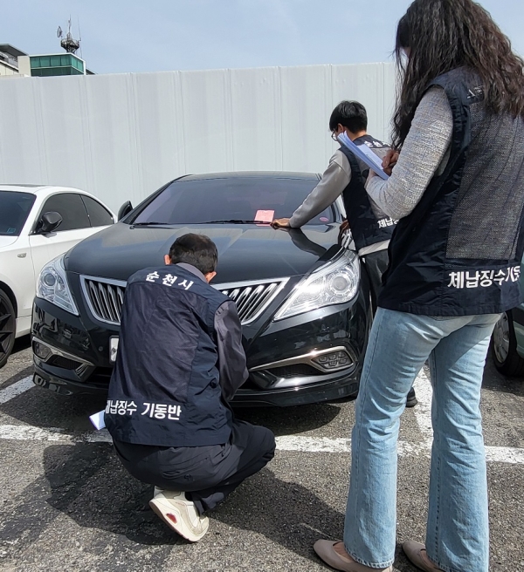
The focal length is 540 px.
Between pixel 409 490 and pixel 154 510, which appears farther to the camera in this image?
pixel 409 490

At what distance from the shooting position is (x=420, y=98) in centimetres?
150

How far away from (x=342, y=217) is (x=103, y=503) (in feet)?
7.76

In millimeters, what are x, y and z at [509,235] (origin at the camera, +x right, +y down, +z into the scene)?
(714, -145, 1545)

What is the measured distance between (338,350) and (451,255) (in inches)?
46.9

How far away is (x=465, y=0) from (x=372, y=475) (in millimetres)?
1436

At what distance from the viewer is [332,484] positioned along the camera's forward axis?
2.41 meters

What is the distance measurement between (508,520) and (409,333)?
3.64 ft

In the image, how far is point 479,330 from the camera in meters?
1.64

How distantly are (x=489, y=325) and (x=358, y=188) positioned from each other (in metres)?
1.32

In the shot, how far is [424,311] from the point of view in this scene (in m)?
1.53

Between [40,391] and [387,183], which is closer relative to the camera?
[387,183]

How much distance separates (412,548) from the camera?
1.89 meters

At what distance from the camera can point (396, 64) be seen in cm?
164

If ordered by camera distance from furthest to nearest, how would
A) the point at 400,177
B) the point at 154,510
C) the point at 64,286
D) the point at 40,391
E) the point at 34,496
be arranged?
the point at 40,391 → the point at 64,286 → the point at 34,496 → the point at 154,510 → the point at 400,177

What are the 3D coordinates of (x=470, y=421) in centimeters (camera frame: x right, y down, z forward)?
(66, 43, 170)

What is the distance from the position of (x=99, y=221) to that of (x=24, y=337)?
150 centimetres

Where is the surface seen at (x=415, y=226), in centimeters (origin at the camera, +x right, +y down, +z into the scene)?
(45, -17, 156)

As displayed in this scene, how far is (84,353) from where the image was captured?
2676mm

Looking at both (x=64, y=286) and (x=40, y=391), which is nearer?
(x=64, y=286)

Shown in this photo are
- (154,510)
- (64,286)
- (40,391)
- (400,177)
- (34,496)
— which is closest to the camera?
(400,177)

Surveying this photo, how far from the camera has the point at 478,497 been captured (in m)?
1.69

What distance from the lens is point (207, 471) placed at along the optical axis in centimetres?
196
